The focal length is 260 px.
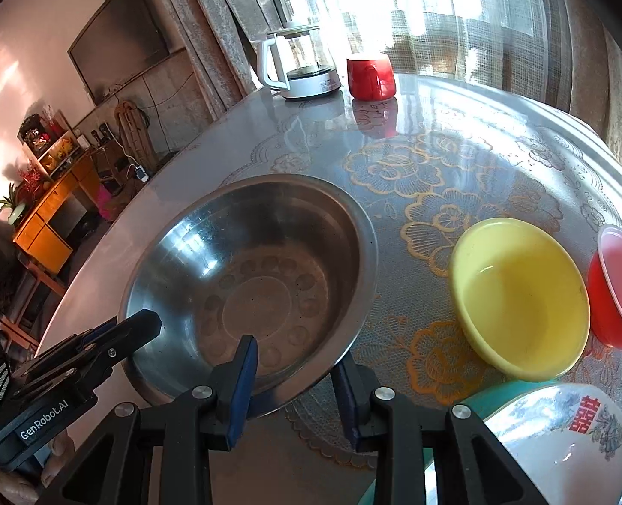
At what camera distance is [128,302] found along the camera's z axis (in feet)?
0.479

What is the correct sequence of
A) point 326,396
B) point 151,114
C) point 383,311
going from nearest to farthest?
point 326,396 → point 383,311 → point 151,114

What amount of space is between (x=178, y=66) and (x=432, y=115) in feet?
4.260

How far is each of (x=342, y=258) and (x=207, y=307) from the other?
0.104m

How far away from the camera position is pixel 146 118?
1.304m

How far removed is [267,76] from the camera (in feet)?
1.393

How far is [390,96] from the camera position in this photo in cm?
41.1

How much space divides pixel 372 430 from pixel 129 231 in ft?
1.295

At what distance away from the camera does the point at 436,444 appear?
0.059 m

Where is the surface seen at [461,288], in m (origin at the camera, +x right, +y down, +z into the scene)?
(0.085, 0.018, 0.132)

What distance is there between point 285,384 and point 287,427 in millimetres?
68

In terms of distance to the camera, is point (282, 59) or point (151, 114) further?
point (151, 114)

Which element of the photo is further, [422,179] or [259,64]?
[259,64]

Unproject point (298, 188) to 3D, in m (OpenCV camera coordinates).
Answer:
(-0.008, -0.044, 0.178)

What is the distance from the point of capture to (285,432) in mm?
135

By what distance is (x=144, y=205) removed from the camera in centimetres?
36.0

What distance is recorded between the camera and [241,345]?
0.343 ft

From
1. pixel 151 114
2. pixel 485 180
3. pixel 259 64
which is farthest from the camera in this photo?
pixel 151 114

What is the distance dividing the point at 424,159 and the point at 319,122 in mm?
192

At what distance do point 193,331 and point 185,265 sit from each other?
0.050 metres

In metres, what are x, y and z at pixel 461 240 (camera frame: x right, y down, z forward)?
(0.097, -0.009, 0.150)

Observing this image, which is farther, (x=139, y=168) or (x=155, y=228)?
(x=139, y=168)

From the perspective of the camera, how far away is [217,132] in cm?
47.6
